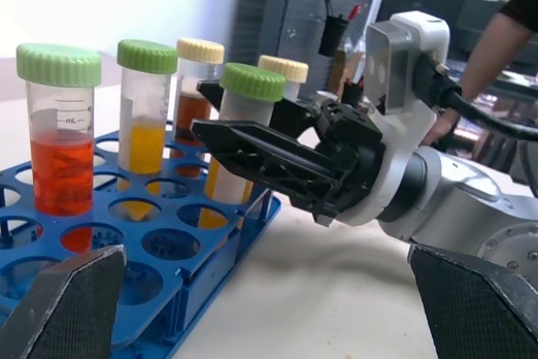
<question>Could you estimate how far the green cap at x=55, y=65 is from the camera? Roughly is fine. Tell me briefly.</question>
<answer>About 16 cm.</answer>
<question>How long is the green cap at x=55, y=65 at its longest point? Roughly is fine. Answer in a sentence.</question>
<answer>My estimate is 3 cm.</answer>
